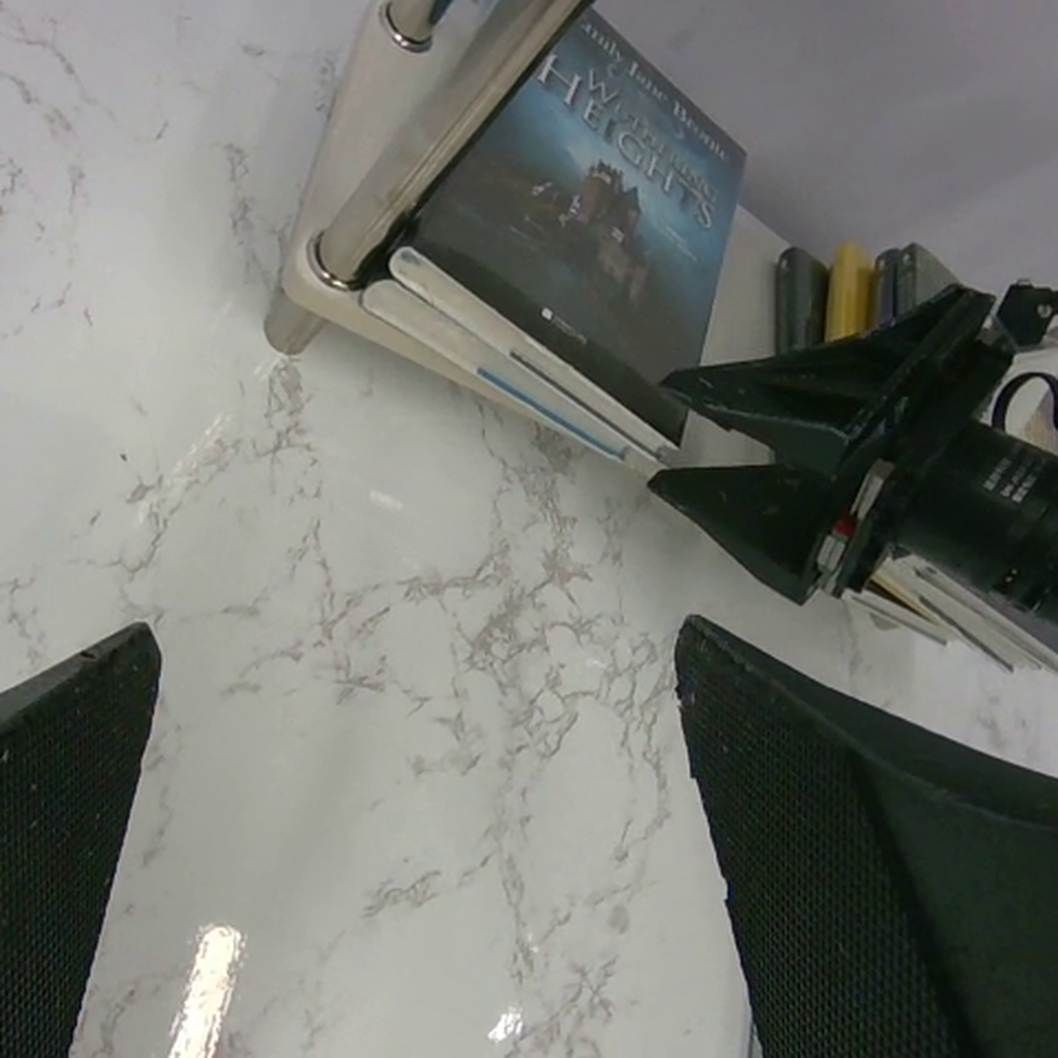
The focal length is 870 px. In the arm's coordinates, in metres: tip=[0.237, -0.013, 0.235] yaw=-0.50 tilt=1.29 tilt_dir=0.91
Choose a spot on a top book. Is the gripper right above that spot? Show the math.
Top book: at (583, 214)
Going straight down, the gripper lands at: (130, 765)
Error right in the image ≈ 0.147 m
Error up in the image ≈ 0.238 m
Image right, in the arm's axes = (cos(yaw), sin(yaw)) = (cos(-0.50), sin(-0.50)) = (0.878, -0.479)
Image up, in the arm's axes = (-sin(yaw), cos(yaw)) = (0.479, 0.878)
Move = error right × image right + error up × image up = 0.147 × (0.878, -0.479) + 0.238 × (0.479, 0.878) = (0.243, 0.139) m
Goal = tip + move = (0.237, -0.013) + (0.243, 0.139) = (0.480, 0.126) m
Length of the move = √(0.243² + 0.139²) = 0.280 m
Lined up (within 0.02 m)? 0.280 ≥ 0.02, so no
